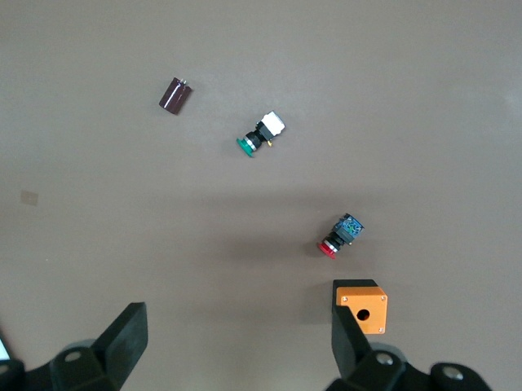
A gripper closing on the brown capacitor at column 178, row 91 needs an opening of about 1.2 inches.
